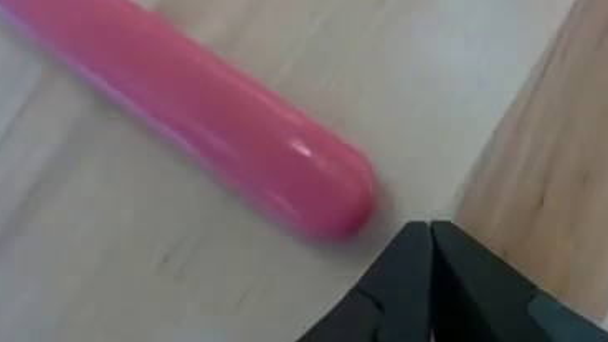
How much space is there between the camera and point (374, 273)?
0.079 metres

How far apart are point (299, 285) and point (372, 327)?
0.039 metres

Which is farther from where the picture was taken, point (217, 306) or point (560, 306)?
point (217, 306)

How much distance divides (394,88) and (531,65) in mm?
29

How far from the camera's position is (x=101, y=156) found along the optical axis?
10.0 cm

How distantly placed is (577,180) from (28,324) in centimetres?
10.5

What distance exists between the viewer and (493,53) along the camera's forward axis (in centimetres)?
10.3

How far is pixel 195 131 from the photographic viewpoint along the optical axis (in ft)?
0.311

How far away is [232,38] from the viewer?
101 millimetres

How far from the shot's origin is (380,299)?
0.070m

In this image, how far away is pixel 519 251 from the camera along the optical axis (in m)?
0.102

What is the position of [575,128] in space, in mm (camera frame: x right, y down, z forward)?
(56, -9, 103)

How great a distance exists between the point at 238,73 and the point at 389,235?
41 millimetres

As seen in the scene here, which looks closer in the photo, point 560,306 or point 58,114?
point 560,306

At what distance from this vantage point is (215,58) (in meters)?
0.098

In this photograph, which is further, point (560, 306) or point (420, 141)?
point (420, 141)

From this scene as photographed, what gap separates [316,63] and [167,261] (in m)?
0.045

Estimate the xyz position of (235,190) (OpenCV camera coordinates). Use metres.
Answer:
(-0.012, 0.004, 0.100)

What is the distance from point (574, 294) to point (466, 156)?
37 millimetres

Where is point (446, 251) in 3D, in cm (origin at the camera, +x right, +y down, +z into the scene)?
(2.4, 1.3, 8.6)

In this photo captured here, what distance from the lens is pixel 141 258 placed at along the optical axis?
0.100 meters
